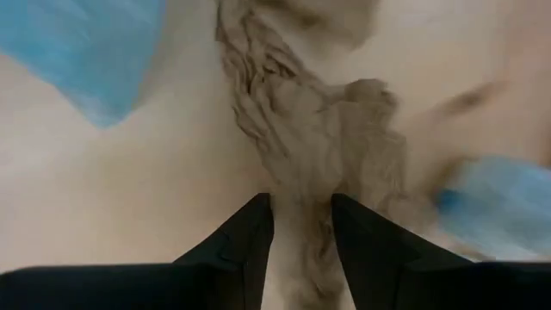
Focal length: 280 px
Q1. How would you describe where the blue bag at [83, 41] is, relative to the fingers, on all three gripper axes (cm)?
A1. left: 6.4 cm, up: 5.9 cm, back: 1.4 cm

